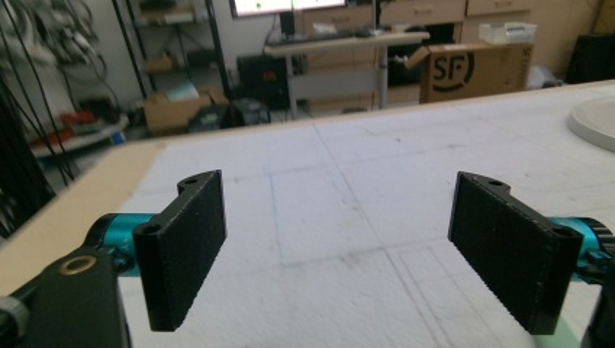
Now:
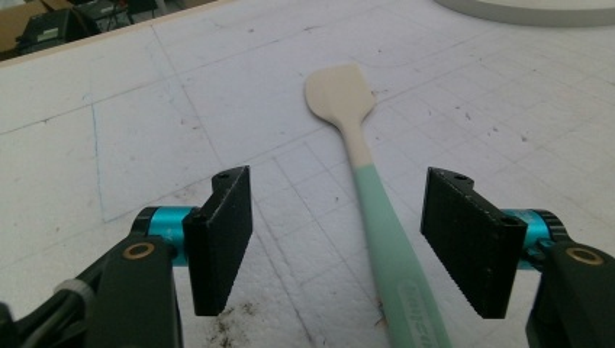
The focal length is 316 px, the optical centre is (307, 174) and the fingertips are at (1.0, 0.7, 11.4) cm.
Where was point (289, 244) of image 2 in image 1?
[451, 327]
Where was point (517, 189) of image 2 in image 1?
out of view
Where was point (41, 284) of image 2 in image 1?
[235, 301]
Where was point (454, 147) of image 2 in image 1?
out of view
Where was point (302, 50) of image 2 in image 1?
[447, 162]
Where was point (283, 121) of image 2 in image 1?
[435, 218]
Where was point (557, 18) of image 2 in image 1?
out of view
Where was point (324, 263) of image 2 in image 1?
out of view
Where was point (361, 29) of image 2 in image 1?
[505, 153]
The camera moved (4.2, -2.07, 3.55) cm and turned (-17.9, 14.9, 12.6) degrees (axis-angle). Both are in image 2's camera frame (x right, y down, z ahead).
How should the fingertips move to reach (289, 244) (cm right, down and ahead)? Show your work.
In image 1: (451, 327)
Lens distortion: small
With the camera's turn undone = (451, 327) rotated by (17.9, -14.9, -12.6) degrees = (368, 190)
Parallax in x = 368 - 289 = 79 px
Pixels from centre = 368 - 307 = 61 px
Depth = (focal length * move right - pixels from centre * move ahead) / parallax = (316 * 4.2 - 61 * 3.55) / 79 = (1327.2 - 216.55) / 79 = 1110.65 / 79 = 14.1 cm
Right of the camera = (x - centre x) * depth / focal length = (289 - 307) * 14.1 / 316 = -0.8 cm
Down from the camera = (y - centre y) * depth / focal length = (244 - 174) * 14.1 / 316 = 3.1 cm
Offset = (right, down, depth) - fingertips = (-0.8, 3.1, 14.1) - (1.0, 0.7, 11.4) = (-1.8, 2.4, 2.7) cm
Between the fingers? no
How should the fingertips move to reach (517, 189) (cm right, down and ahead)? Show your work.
In image 1: out of view, so can't triangulate
Estimated depth: about 14.3 cm
Right of the camera = (x - centre x) * depth / focal length = (517 - 307) * 14.3 / 316 = 9.5 cm
Down from the camera = (y - centre y) * depth / focal length = (189 - 174) * 14.3 / 316 = 0.7 cm
Offset = (right, down, depth) - fingertips = (9.5, 0.7, 14.3) - (1.0, 0.7, 11.4) = (8.5, 0.0, 2.9) cm
Between the fingers? no
